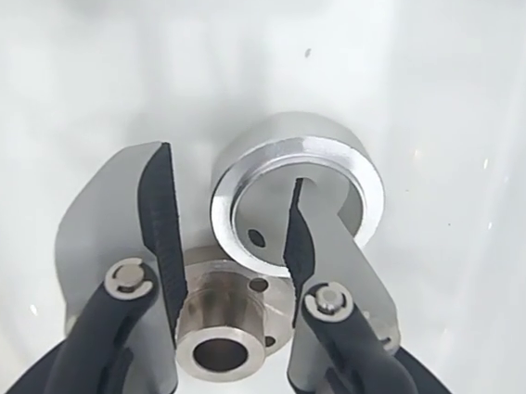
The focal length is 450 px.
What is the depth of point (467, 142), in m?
0.130
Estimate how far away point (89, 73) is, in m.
0.119
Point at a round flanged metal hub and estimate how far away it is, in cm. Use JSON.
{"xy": [291, 146], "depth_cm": 12.0}
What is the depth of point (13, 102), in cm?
12.4
